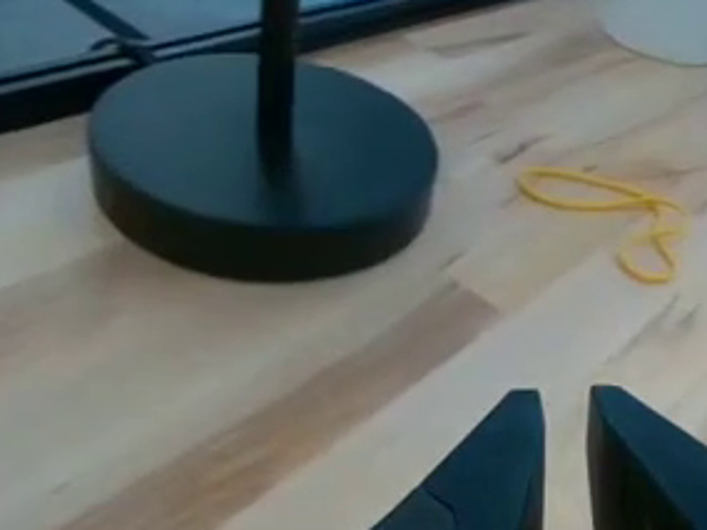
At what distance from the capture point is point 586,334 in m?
0.332

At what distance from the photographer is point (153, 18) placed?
255.9cm

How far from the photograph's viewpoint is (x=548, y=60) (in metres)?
0.555

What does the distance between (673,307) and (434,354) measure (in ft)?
0.398

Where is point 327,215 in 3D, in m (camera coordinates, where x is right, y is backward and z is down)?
(-0.009, -0.334, -0.020)

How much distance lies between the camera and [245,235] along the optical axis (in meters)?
0.326

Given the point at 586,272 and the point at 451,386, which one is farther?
the point at 586,272

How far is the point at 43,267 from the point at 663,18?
467mm

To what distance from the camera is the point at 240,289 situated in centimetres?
33.3

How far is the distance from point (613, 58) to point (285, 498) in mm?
444

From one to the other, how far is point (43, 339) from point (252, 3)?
261.9 cm

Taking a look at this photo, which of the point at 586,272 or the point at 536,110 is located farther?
the point at 536,110

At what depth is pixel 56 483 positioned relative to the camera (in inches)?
10.09

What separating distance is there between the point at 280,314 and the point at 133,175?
0.081 metres

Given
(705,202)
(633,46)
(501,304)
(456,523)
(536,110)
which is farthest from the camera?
(633,46)

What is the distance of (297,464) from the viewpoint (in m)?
0.269

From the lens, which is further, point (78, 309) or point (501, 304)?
point (501, 304)

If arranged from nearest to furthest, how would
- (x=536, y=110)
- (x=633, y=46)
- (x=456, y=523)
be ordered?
(x=456, y=523) < (x=536, y=110) < (x=633, y=46)

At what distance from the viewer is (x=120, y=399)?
0.932 feet

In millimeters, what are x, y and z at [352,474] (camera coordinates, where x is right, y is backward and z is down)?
(0, -267, 69)

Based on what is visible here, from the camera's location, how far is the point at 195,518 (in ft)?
0.822

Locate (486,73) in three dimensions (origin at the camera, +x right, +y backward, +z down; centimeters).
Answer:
(8.8, -52.5, -12.6)

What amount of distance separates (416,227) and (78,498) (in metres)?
0.178
